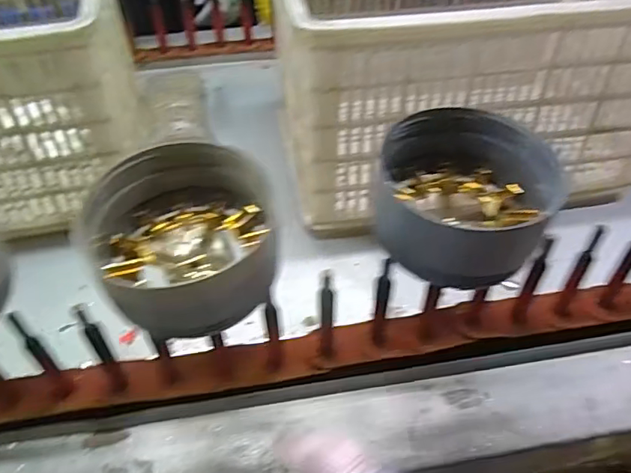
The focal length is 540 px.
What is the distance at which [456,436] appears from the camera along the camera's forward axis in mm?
519

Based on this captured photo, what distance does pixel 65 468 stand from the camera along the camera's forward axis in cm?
49.7

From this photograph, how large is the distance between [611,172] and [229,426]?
1.913 ft

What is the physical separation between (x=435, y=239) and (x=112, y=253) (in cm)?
24.9

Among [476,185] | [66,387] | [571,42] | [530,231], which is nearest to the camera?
[530,231]

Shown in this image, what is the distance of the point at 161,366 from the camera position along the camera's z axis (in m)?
0.527

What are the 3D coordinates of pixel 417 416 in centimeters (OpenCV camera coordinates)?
(10.0, 17.8, 53.2)

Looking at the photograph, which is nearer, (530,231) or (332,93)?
(530,231)

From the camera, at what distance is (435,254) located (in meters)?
0.410

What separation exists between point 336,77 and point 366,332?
262 mm

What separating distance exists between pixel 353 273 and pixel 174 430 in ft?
0.825

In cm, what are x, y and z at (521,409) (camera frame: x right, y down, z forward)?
(20.5, 17.1, 53.5)

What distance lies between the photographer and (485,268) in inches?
15.91

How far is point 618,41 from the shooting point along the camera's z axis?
58.4 cm

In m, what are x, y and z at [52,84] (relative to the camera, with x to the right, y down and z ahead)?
(-0.278, -0.160, 0.570)

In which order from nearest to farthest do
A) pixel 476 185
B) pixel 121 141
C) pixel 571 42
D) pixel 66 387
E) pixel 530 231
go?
pixel 530 231
pixel 476 185
pixel 66 387
pixel 571 42
pixel 121 141

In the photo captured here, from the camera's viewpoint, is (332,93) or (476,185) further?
(332,93)

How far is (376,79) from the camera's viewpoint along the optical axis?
56.4 centimetres

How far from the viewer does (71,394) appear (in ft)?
1.705

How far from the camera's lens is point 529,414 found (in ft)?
1.741

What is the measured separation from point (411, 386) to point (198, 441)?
0.219 meters

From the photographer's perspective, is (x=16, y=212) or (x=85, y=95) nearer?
(x=16, y=212)
